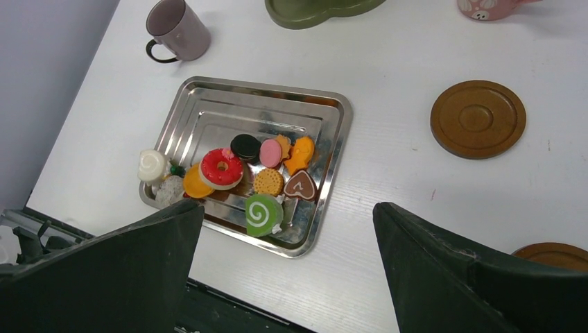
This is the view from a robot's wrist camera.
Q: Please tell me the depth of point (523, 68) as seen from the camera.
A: Depth: 0.39 m.
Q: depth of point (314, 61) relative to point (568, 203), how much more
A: 0.17 m, approximately.
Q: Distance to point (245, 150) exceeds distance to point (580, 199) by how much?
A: I'd say 0.14 m.
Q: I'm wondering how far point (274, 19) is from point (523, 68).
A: About 0.41 m.
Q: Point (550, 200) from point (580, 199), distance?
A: That's roughly 0.03 m.
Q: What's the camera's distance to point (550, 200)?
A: That's 0.34 m.
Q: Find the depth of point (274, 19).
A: Roughly 0.56 m.
